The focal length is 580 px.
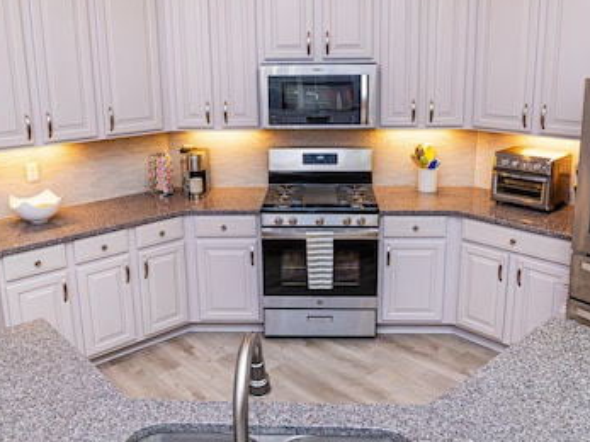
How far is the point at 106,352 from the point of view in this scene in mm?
3717

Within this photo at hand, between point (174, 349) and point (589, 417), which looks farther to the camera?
point (174, 349)

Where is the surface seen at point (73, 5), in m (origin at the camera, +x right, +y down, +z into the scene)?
(-1.31, -1.28, 3.40)

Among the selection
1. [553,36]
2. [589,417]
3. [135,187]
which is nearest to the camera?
[589,417]

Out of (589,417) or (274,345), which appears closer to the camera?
(589,417)

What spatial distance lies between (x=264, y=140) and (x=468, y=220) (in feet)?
5.25

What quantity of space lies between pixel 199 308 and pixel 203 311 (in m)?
0.03

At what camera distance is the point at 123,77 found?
3.72 metres

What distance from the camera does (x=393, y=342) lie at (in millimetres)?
3953

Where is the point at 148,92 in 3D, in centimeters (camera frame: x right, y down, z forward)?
(-97, -86, 385)

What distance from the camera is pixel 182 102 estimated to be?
3974 mm

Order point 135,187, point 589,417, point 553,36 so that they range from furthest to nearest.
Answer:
point 135,187 > point 553,36 > point 589,417

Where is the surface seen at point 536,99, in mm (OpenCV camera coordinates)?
(1498, -756, 3536)

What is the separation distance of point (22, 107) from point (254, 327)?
2.04 meters

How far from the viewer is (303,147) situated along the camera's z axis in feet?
14.1

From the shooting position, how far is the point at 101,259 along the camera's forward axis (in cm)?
354

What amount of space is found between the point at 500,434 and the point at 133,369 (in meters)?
2.76

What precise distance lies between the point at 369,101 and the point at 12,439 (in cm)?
293

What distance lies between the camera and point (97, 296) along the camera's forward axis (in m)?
3.58

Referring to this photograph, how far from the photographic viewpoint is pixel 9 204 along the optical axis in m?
3.66

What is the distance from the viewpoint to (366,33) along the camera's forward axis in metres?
3.77

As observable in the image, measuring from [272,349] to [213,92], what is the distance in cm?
178
